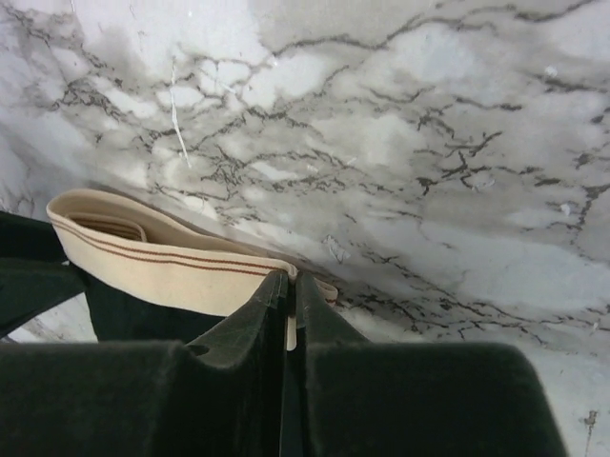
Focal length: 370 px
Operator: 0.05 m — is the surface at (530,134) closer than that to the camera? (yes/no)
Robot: No.
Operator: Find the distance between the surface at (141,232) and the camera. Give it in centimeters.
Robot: 18.3 cm.
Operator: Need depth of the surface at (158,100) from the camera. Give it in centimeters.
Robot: 15.2 cm.
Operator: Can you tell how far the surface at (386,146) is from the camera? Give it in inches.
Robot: 4.5 in.
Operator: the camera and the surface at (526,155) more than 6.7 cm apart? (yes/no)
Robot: Yes.
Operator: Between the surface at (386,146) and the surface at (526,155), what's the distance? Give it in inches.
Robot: 1.5 in.
